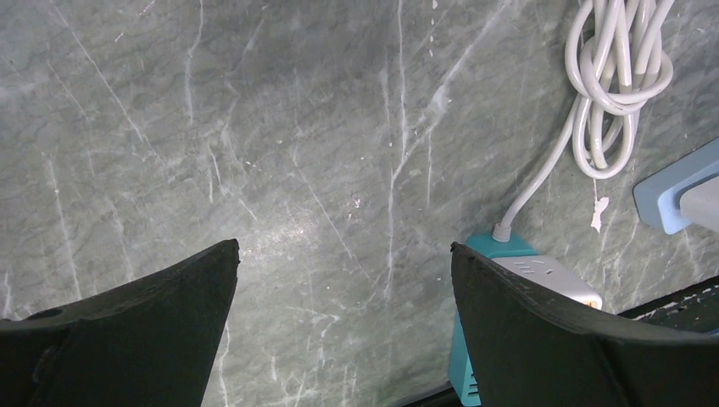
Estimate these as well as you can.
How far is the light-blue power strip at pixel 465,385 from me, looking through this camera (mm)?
323
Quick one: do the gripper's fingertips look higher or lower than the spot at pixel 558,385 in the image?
higher
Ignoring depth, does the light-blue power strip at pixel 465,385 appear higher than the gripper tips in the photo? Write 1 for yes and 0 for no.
0
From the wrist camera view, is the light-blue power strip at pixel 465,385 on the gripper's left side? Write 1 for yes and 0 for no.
0
